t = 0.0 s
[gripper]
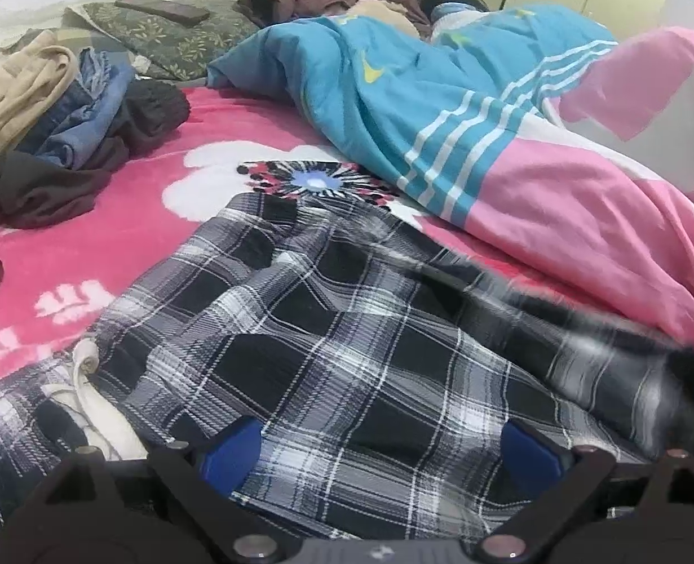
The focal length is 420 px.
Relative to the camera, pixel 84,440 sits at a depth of 10.7 centimetres.
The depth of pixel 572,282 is 31.8 centimetres.
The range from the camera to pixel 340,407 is 16.1 centimetres.
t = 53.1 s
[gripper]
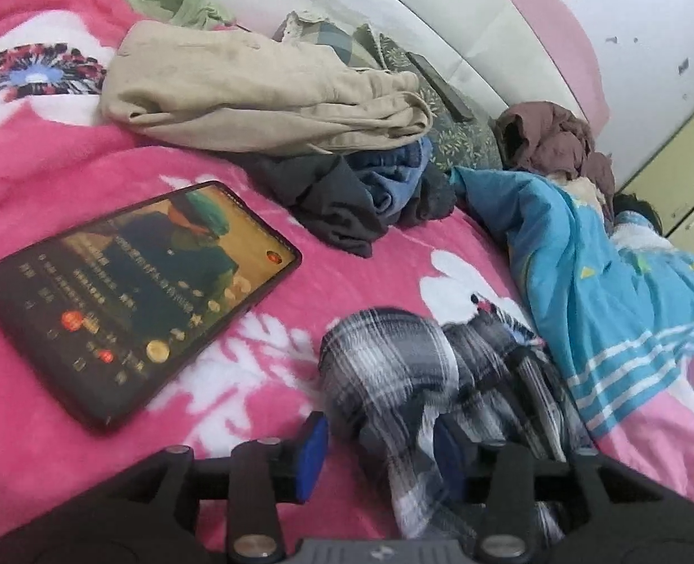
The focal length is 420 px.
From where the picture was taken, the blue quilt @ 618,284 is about 59.6 centimetres away.
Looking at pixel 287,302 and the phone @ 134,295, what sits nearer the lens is the phone @ 134,295.
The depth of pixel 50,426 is 9.8 centimetres.
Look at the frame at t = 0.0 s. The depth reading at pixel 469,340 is 21.7 centimetres.
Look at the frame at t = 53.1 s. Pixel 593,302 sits 45.0 centimetres from the camera.
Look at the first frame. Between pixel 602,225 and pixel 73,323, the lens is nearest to pixel 73,323.
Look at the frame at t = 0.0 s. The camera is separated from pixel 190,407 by 13.7 centimetres.
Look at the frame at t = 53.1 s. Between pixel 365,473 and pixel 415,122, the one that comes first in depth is pixel 365,473.
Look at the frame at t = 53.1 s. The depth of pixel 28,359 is 10.4 centimetres.
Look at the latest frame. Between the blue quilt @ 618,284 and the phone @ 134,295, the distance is 69.6 centimetres.
